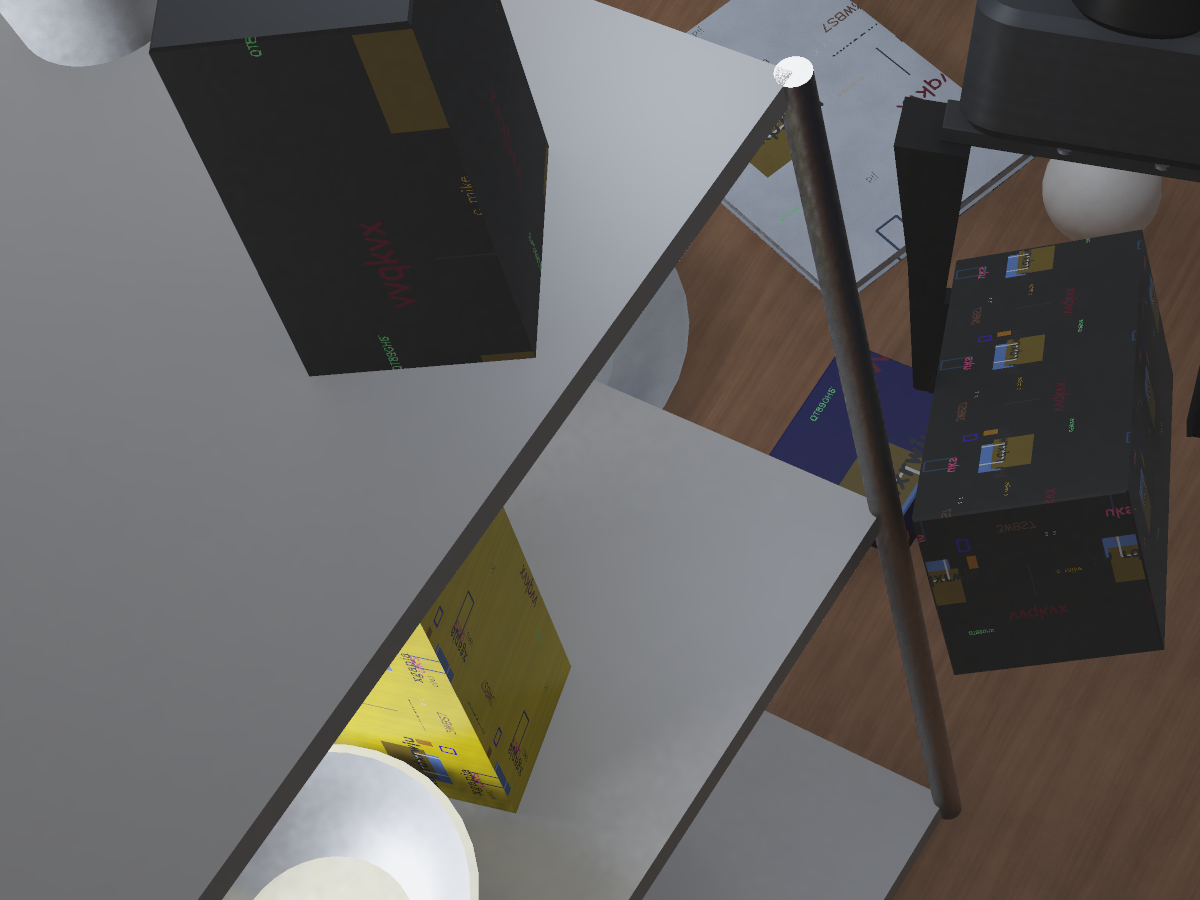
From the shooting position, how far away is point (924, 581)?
1.28 meters

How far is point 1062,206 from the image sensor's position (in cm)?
132.7

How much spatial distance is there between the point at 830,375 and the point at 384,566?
0.59 metres

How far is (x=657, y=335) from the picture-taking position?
136.3 centimetres

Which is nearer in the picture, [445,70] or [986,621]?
[445,70]

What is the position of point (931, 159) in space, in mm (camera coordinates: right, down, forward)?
(116, -102, 978)

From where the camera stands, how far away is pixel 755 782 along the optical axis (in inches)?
48.27

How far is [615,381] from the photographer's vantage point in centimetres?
136.4

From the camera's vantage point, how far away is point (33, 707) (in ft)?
2.44

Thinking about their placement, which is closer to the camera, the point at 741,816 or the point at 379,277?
the point at 379,277

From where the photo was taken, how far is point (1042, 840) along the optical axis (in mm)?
1196

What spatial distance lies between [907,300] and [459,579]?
0.53m

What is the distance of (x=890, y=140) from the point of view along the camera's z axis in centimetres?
140.8

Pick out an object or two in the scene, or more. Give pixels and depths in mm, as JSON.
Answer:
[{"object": "box", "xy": [1049, 458], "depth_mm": 976}]

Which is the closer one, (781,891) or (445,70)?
(445,70)

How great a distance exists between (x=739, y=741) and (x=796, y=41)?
0.58 metres

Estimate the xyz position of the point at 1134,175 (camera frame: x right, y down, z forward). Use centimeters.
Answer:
(25.2, -12.9, 131.6)

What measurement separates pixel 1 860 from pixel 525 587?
262 mm
